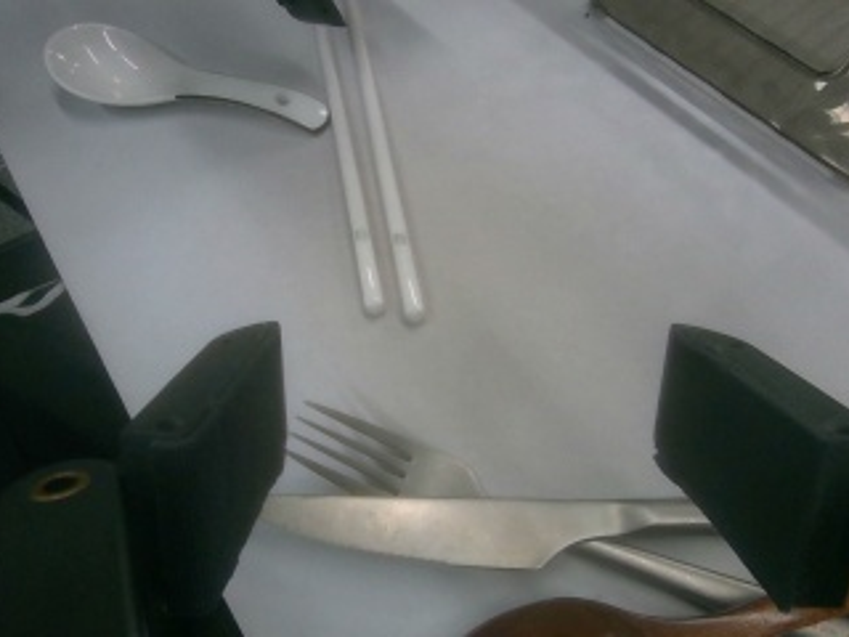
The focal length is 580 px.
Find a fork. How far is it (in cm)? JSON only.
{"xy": [404, 468], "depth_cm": 18.5}
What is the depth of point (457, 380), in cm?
20.1
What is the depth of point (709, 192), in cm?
22.4
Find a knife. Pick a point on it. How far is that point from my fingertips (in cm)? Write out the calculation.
Where the fingertips would meet: pixel (464, 352), depth: about 11.2 cm
Knife: pixel (470, 532), depth: about 17.1 cm
Forward = object depth - fingertip depth = 17.1 - 11.2 = 5.9 cm
Right of the fingertips: about 0.7 cm
Down from the fingertips: about 5.7 cm
Total distance = sqrt(forward^2 + right^2 + down^2) = sqrt(5.9^2 + 0.7^2 + 5.7^2) = 8.2 cm
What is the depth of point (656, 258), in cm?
21.4
